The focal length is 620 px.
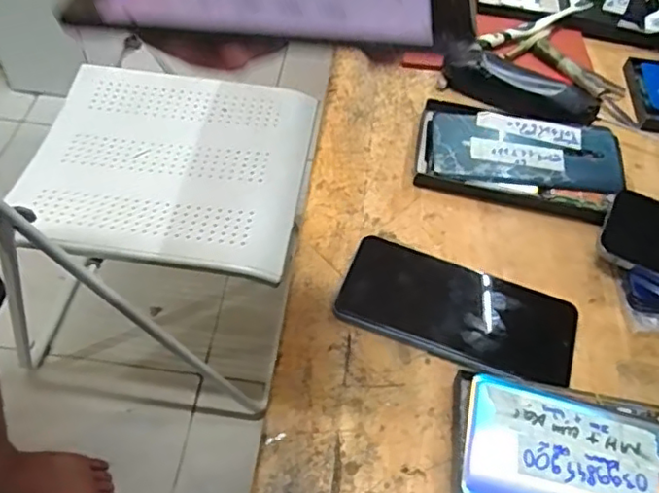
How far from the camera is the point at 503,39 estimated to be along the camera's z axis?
61.3 cm

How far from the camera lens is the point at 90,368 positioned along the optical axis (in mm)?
1119

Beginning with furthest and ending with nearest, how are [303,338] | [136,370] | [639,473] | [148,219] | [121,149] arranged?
[136,370] > [121,149] > [148,219] > [303,338] > [639,473]

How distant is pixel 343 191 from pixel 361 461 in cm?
21.7

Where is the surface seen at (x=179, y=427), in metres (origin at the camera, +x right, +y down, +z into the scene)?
(-0.264, 0.317, 1.083)

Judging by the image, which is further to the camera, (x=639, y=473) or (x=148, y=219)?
(x=148, y=219)

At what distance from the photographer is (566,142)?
0.523 m

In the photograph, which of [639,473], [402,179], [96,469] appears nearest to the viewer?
[639,473]

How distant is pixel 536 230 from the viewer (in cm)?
49.2

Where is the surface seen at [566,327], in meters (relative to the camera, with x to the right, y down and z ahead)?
(0.164, 0.056, 0.429)

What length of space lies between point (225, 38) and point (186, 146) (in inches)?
28.12

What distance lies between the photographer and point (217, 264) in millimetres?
796

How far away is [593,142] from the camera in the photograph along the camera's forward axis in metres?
0.522

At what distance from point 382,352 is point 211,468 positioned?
0.741m

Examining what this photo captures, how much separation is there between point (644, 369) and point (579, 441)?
0.103 meters

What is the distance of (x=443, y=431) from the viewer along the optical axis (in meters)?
0.387

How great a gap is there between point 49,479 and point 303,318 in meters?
0.760

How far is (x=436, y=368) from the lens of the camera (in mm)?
413

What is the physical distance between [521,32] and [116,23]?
0.497 meters

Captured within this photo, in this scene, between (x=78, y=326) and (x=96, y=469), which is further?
(x=78, y=326)

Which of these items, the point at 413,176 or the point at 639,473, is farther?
the point at 413,176

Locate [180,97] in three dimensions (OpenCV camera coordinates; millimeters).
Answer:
(-236, -235, 972)

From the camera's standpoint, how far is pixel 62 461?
0.992 metres
